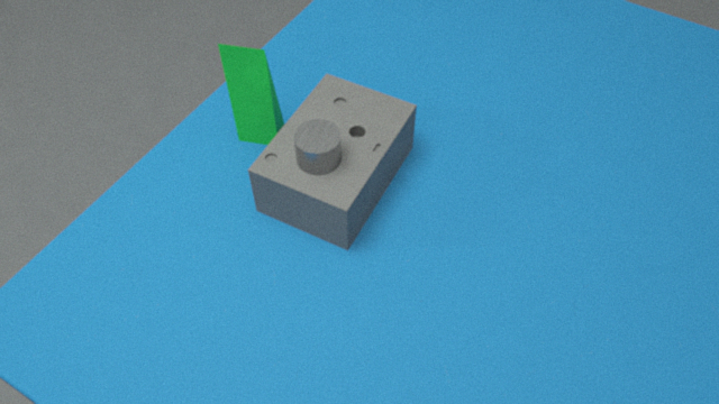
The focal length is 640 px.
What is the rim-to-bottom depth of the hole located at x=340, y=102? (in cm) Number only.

0.4

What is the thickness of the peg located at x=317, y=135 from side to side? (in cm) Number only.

4.7

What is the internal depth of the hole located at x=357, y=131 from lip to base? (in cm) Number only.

1.7

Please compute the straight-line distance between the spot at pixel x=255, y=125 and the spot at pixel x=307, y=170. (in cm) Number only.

13.5

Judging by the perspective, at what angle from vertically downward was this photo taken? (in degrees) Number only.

37

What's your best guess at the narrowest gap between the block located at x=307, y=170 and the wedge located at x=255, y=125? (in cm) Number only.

2.9

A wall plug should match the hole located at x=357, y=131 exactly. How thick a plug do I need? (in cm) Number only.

1.8

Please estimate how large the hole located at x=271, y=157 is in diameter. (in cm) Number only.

1.3

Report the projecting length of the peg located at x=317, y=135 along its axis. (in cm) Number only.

3.4

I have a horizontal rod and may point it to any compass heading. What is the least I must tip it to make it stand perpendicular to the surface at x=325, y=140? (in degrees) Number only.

90

